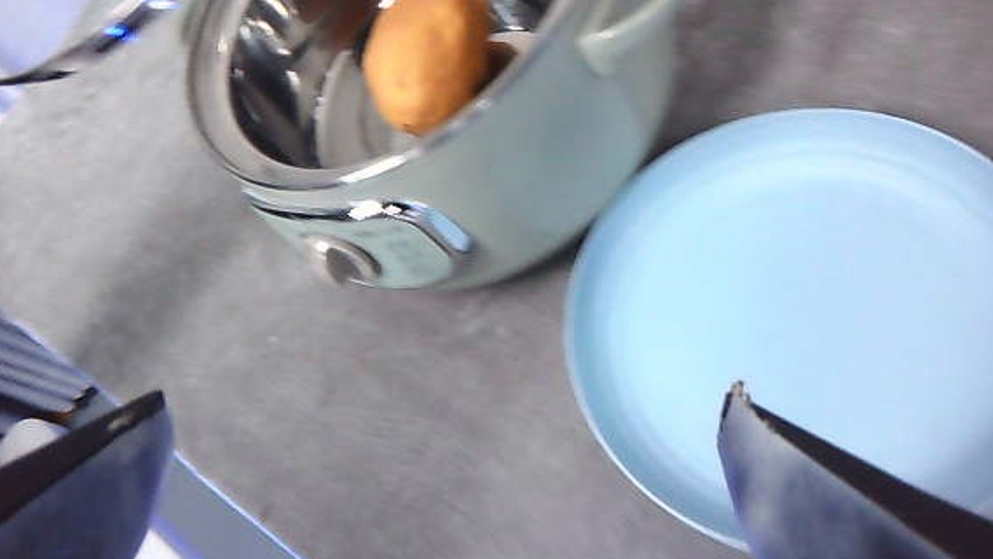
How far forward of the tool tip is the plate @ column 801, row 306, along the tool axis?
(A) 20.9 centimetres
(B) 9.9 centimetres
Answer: A
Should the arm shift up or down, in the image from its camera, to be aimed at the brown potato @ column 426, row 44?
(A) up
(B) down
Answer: A
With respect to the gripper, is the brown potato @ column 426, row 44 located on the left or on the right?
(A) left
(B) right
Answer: A
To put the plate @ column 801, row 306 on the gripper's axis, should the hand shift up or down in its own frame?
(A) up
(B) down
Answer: B
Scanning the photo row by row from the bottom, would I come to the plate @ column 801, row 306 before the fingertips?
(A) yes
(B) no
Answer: B
